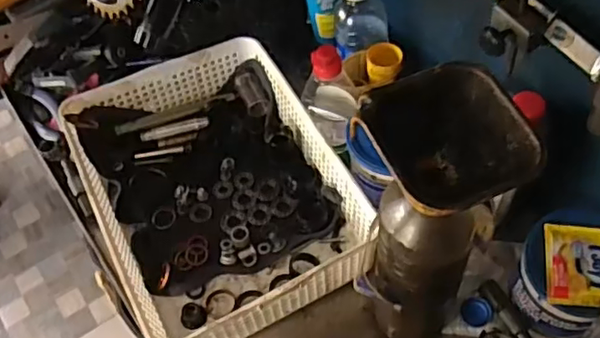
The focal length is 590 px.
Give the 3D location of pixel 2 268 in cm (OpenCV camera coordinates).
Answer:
(-79.9, 27.0, 164.3)

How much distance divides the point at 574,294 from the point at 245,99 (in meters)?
0.44

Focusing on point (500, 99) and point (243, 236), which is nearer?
point (500, 99)

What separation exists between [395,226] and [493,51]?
0.579 feet

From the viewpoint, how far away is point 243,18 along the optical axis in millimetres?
802

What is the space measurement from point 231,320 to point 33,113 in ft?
1.38

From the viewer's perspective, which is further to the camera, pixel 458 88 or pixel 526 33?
pixel 526 33

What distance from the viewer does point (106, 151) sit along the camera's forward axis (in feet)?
2.34

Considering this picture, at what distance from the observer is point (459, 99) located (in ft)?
1.26

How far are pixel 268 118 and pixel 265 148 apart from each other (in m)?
0.04

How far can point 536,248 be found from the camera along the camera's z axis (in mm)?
536

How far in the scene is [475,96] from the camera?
0.38 metres

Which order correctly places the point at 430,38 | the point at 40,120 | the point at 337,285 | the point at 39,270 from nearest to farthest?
the point at 337,285
the point at 430,38
the point at 40,120
the point at 39,270

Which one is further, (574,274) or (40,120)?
(40,120)

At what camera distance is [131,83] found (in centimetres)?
71.6

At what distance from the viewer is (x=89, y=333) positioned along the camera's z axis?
1.49 m

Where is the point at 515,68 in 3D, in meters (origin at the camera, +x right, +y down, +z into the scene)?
(0.204, -0.094, 0.556)

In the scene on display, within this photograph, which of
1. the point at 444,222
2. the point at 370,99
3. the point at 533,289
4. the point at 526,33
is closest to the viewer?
the point at 370,99

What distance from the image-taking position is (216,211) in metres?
0.69

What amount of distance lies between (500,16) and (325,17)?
31.4 centimetres

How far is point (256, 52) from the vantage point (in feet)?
2.46

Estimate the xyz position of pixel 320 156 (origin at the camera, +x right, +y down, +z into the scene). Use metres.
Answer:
(0.024, -0.014, 0.658)

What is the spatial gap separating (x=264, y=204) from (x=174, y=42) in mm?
254
